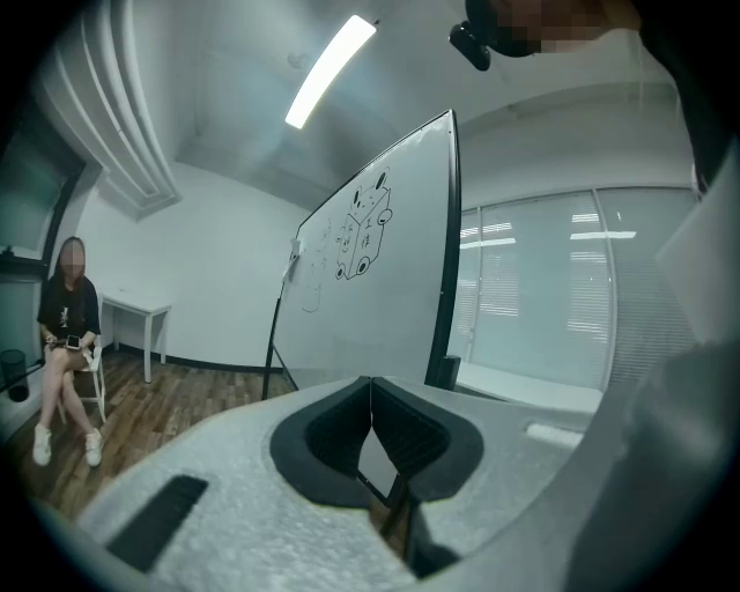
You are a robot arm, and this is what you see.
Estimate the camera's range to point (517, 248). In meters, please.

1.281 m

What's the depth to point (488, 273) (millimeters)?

1453 mm

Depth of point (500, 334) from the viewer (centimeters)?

129.1 cm

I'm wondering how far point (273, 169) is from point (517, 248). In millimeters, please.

3302 mm

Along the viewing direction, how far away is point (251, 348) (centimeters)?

209.4 cm

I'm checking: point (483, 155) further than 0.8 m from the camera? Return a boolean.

true

